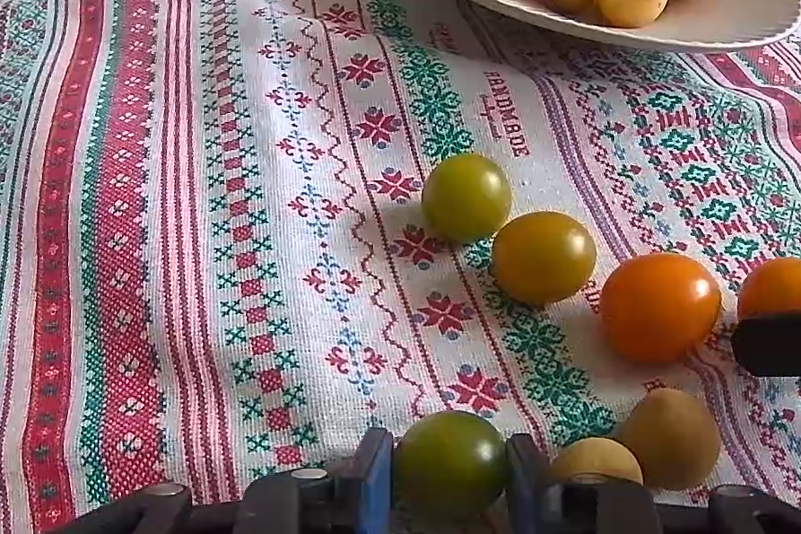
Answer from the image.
1. narrower than 1cm, the green tomato at (x=465, y=194)? Write 1 for yes and 0 for no.
0
2. Of the green tomato at (x=465, y=194) and the white ribbed plate at (x=753, y=4), which one is farther from the camera?
The white ribbed plate
3. How far from the camera would you say the patterned cloth at (x=100, y=234) is in centimeters?
Around 19.9cm
